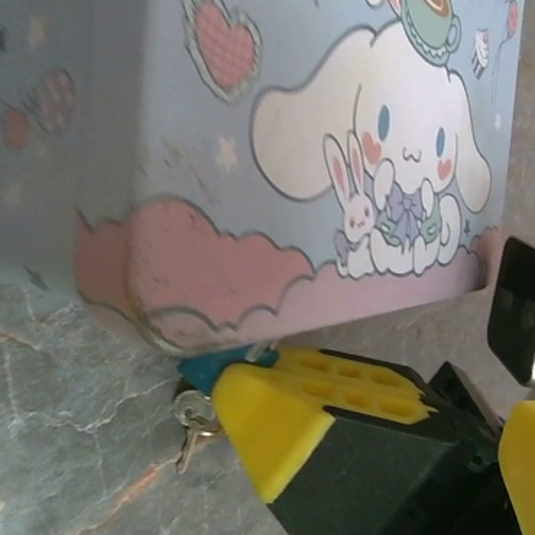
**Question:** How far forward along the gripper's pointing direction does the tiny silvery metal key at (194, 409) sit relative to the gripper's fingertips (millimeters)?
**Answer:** To be level with the tiny silvery metal key at (194, 409), the gripper must still advance 82 millimeters.

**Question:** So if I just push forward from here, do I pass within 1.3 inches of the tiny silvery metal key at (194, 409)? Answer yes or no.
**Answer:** no

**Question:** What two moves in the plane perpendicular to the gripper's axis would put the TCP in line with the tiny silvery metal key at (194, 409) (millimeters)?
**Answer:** Aligning the claw with the tiny silvery metal key at (194, 409) in the gripper's frame takes 13 millimeters to the left and 77 millimeters down.

